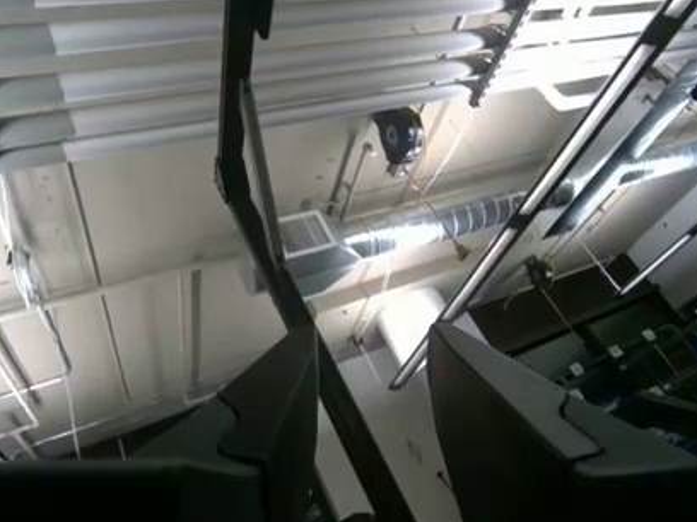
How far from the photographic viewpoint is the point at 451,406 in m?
0.092

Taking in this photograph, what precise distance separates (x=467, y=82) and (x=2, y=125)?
192.9 centimetres

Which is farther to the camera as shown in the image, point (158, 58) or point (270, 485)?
point (158, 58)

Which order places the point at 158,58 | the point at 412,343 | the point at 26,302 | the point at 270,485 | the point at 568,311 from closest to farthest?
the point at 270,485 → the point at 158,58 → the point at 26,302 → the point at 412,343 → the point at 568,311

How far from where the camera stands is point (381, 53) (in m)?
2.250

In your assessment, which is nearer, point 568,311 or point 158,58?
point 158,58

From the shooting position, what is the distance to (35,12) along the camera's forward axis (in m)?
1.500

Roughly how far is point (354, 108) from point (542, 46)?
40.11 inches

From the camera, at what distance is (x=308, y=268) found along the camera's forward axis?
337.9cm

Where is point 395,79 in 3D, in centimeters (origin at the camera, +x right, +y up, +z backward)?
(20.3, 79.4, -241.0)

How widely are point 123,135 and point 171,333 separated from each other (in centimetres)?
232.6

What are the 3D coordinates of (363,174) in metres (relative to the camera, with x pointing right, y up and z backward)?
(0.087, 0.531, -3.411)

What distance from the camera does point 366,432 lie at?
0.783 m

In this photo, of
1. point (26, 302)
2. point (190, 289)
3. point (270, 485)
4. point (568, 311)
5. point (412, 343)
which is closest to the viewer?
point (270, 485)

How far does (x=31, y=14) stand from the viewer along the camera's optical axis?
4.929 feet

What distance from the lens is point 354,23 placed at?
2041 mm

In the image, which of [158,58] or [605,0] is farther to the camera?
[605,0]

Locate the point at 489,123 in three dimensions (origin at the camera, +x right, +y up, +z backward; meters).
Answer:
(0.888, 0.870, -3.513)

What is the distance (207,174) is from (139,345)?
65.16 inches

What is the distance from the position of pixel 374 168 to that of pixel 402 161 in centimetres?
39.7

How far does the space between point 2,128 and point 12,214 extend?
0.998 metres

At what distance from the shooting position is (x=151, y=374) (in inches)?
170.66

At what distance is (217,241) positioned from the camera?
3374 millimetres
